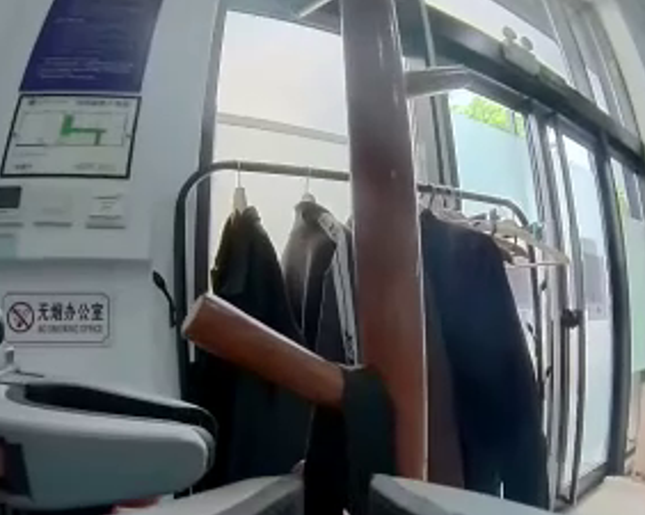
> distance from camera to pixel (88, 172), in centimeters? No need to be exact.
66 cm
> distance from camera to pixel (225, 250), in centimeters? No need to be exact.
78 cm
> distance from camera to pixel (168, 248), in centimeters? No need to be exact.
69 cm
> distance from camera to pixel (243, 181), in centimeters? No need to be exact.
80 cm
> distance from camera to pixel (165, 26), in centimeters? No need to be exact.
79 cm
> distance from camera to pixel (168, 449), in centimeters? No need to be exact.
11 cm
